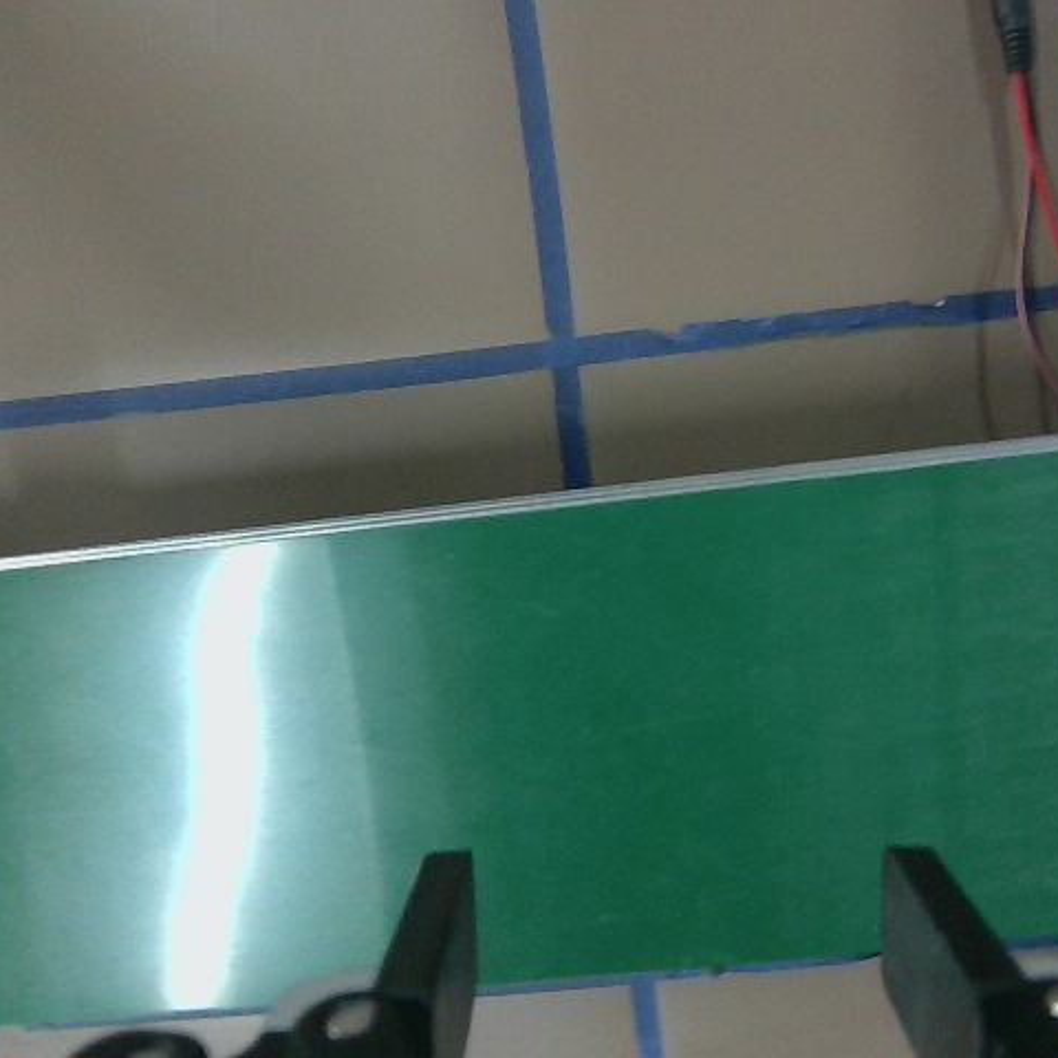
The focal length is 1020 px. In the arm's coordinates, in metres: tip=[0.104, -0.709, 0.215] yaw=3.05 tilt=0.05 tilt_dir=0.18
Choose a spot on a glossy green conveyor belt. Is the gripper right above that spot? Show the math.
Glossy green conveyor belt: at (675, 706)
Spot straight below the gripper: (664, 676)
Error right in the image ≈ 0.004 m
Error up in the image ≈ -0.009 m
Image right, in the arm's axes = (cos(yaw), sin(yaw)) = (cos(3.05), sin(3.05)) = (-0.996, 0.091)
Image up, in the arm's axes = (-sin(yaw), cos(yaw)) = (-0.091, -0.996)
Move = error right × image right + error up × image up = 0.004 × (-0.996, 0.091) + (-0.009) × (-0.091, -0.996) = (-0.003, 0.009) m
Goal = tip + move = (0.104, -0.709) + (-0.003, 0.009) = (0.101, -0.700) m
Distance to move = √((-0.003)² + 0.009²) = 0.009 m
Lined up (within 0.02 m)? 0.009 < 0.02, so yes
